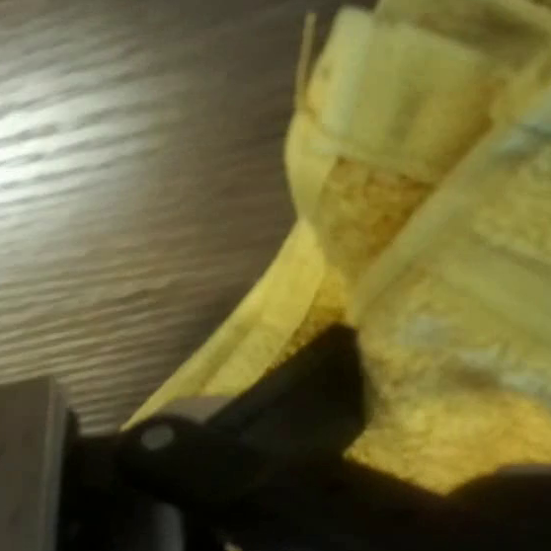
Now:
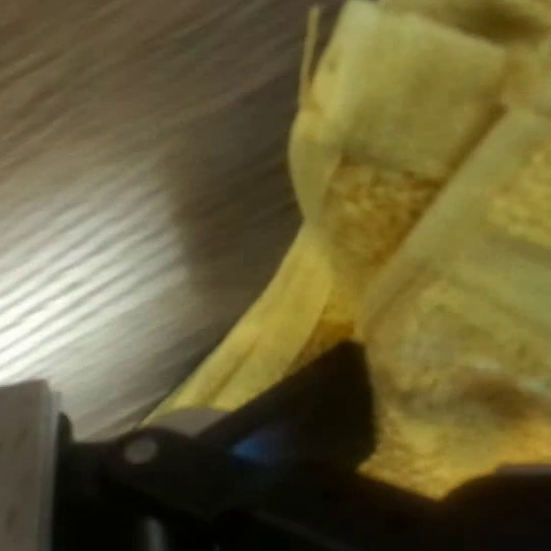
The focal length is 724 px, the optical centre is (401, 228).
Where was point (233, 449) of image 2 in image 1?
on the gripper
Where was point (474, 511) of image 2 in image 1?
on the gripper
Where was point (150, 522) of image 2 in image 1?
on the gripper
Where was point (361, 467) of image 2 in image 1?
on the gripper
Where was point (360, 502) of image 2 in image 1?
on the gripper
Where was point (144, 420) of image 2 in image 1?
on the gripper
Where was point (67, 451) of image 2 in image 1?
on the gripper
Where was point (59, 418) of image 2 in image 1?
on the gripper
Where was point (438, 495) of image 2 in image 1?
on the gripper
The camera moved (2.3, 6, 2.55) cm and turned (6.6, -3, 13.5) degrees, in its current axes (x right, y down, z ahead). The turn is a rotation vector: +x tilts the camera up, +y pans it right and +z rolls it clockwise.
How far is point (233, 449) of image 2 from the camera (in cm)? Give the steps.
Same point in image 1: it moves with the camera, so can't triangulate
Depth by eye ≈ 10.5 cm
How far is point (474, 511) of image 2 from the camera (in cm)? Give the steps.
Same point in image 1: it moves with the camera, so can't triangulate
Depth by eye ≈ 7.9 cm
